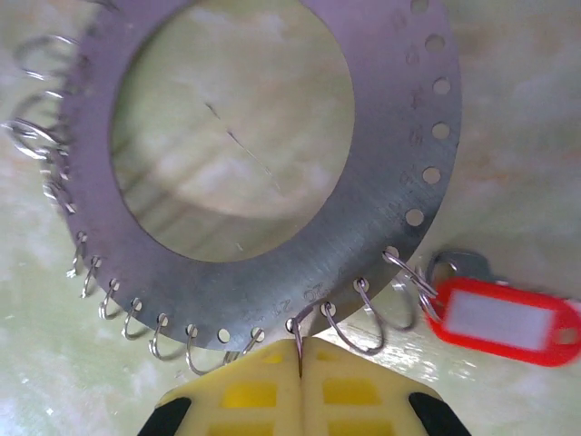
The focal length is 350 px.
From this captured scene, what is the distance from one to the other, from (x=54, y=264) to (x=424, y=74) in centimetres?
16.3

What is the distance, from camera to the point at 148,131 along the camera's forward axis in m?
0.134

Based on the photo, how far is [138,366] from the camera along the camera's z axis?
15.0 centimetres

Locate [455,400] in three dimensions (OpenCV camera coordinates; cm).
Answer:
(5.7, 6.4, 12.3)

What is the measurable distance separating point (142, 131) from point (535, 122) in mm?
134

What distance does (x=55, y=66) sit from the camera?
13.8 centimetres

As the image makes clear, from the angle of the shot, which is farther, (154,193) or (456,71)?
(154,193)

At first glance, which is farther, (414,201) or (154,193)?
(154,193)

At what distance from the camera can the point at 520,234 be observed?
0.111 m

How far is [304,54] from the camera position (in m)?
0.118

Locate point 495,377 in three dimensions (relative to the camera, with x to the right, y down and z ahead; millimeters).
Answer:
(69, 54, 119)

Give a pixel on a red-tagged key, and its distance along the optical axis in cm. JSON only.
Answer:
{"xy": [504, 320], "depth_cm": 11.2}

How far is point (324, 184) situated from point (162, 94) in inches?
2.72

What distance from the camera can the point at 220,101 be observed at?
12.6cm

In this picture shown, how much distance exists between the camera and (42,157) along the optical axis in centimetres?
14.6

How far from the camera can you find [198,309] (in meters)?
0.135
